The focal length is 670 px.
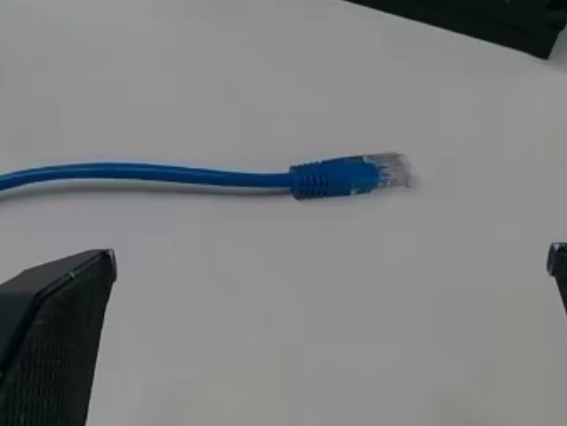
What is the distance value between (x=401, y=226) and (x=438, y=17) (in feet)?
0.429

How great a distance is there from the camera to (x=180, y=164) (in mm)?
223

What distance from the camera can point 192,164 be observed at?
224 millimetres

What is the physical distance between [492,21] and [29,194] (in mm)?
205

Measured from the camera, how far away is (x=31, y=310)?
7.4 centimetres

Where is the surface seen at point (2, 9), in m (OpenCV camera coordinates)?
(-0.121, -0.088, 0.282)

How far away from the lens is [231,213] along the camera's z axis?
0.210 meters

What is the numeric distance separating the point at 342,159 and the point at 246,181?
35mm

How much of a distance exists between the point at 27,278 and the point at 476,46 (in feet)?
0.834

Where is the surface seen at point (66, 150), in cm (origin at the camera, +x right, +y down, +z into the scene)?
(-7.4, -2.1, 22.3)

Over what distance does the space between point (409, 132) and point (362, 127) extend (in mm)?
18

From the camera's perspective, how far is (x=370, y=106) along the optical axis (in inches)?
10.20

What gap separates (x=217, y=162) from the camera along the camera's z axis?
22.5cm

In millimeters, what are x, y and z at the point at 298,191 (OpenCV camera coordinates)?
(5, -7, 215)

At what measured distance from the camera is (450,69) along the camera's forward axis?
0.924 ft

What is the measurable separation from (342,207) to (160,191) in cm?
5.9

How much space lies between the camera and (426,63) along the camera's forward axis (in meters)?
0.283

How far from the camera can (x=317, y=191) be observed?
21.6cm
